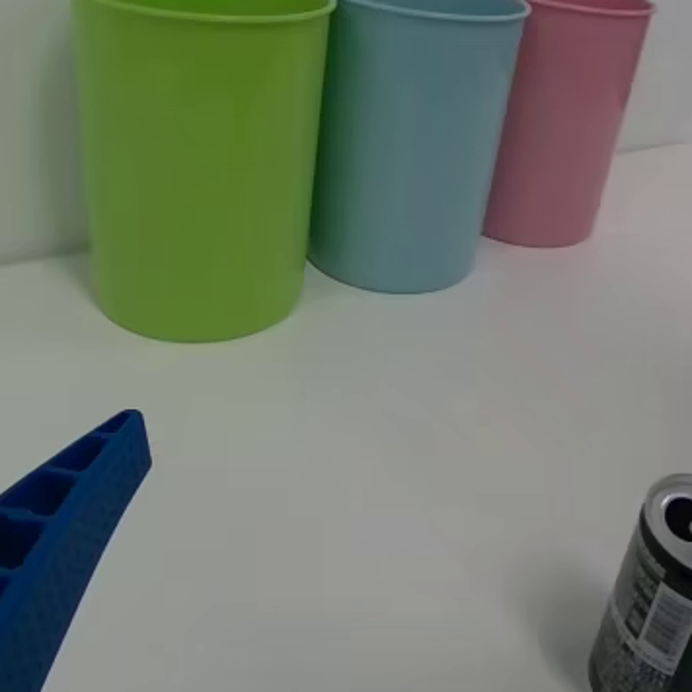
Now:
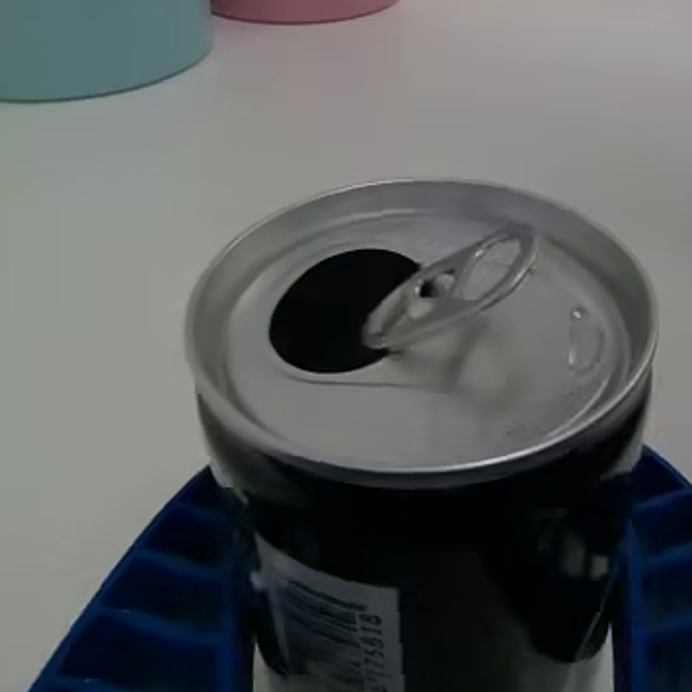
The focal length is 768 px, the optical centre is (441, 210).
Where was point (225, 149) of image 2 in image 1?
[503, 348]
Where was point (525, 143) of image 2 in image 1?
[686, 375]
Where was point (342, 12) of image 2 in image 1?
[558, 241]
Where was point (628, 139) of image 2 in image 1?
out of view
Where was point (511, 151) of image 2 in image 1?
[678, 380]
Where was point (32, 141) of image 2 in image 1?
[389, 323]
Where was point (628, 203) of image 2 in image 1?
out of view
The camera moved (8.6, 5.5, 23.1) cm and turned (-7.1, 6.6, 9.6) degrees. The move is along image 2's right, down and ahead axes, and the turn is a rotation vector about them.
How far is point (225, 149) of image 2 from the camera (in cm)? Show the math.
Same point in image 1: (503, 348)
Lens distortion: small
Without the rotation = (503, 348) rotated by (7.1, -6.6, -9.6) degrees = (428, 247)
Disparity in x = 428 − 225 = 203 px
Pixels from centre = 428 − 441 = -13 px
Depth = (focal length × move right − pixels from centre × move ahead) / disparity = (768 × 8.6 − (-13) × 23.1) / 203 = (6604.8 − (-300.3)) / 203 = 6905.1 / 203 = 34.0 cm
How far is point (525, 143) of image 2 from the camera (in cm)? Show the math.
Same point in image 1: (686, 375)
Lens distortion: small
Without the rotation = (686, 375) rotated by (7.1, -6.6, -9.6) degrees = (604, 241)
Disparity in y = 241 − 143 = 98 px
Pixels from centre = 241 − 210 = 31 px
Depth = (focal length × move down − pixels from centre × move ahead) / disparity = (768 × 5.5 − 31 × 23.1) / 98 = (4224 − 716.1) / 98 = 3507.9 / 98 = 35.8 cm
